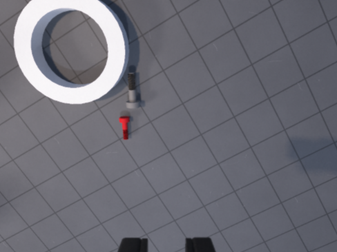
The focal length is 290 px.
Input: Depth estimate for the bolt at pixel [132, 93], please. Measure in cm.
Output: roughly 30.5 cm
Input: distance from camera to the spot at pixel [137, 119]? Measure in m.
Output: roughly 0.325 m
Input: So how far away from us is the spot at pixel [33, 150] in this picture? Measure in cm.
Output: roughly 34.1 cm
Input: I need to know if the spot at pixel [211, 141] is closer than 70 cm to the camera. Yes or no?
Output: yes
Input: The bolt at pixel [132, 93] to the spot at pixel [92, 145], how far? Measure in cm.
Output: roughly 8.3 cm
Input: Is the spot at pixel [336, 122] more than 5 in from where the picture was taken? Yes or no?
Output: yes
